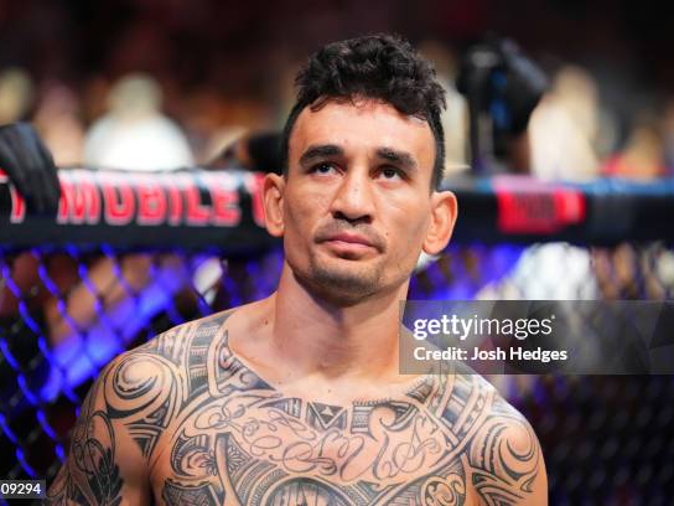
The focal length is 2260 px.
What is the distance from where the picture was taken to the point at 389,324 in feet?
11.4

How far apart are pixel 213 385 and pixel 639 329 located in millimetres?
1133

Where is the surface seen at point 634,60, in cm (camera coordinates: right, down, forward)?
(186, -120, 1412)

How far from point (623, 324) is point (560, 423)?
58 cm

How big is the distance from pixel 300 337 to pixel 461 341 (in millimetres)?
589

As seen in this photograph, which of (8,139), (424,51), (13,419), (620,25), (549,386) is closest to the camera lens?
(8,139)

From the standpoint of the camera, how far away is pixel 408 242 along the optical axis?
3.28 metres

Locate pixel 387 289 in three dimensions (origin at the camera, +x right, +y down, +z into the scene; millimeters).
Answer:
(75, 55, 3369)

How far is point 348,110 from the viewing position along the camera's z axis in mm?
3244

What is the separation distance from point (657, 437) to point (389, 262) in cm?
195

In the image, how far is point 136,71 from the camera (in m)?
10.1

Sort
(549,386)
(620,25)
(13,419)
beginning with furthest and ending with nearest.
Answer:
(620,25)
(549,386)
(13,419)

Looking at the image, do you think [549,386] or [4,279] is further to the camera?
[549,386]

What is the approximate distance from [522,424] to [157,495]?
0.59 meters

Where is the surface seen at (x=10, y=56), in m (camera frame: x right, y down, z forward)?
(-1.40, -0.84, 9.70)

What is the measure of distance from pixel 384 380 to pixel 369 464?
9.3 inches

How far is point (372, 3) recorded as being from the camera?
12326mm

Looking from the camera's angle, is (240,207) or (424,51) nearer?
(240,207)

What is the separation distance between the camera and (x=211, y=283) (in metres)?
4.11

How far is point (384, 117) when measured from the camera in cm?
325

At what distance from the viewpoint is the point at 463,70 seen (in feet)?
14.7

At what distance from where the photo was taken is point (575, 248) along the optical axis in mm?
4498

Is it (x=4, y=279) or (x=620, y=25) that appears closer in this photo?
(x=4, y=279)
